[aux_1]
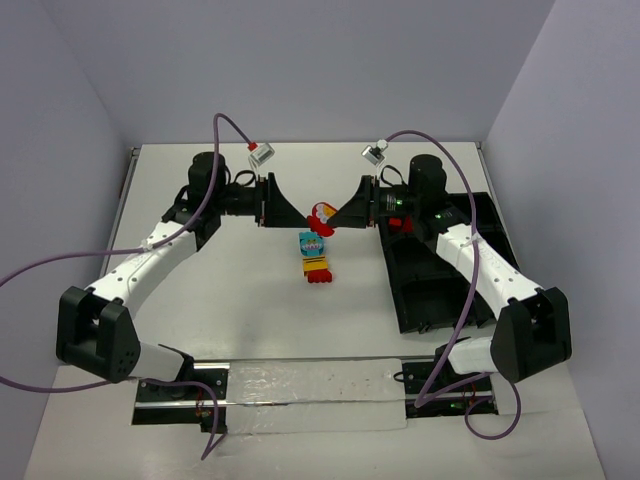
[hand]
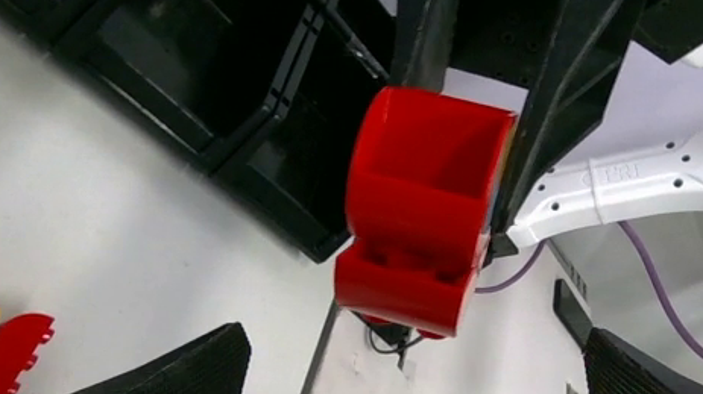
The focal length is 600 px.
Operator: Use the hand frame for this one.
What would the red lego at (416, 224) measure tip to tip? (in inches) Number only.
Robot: 2.1
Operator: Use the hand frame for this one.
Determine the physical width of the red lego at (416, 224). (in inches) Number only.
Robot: 1.2
